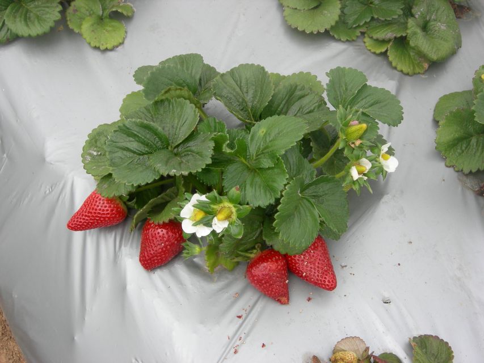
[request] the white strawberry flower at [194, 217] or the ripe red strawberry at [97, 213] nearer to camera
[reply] white strawberry flower
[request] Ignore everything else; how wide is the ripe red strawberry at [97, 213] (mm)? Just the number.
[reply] 31
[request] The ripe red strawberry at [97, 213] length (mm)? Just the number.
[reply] 52
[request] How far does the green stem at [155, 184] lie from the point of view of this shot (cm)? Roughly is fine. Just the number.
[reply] 55
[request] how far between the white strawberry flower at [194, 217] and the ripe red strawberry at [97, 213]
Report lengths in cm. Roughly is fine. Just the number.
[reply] 14
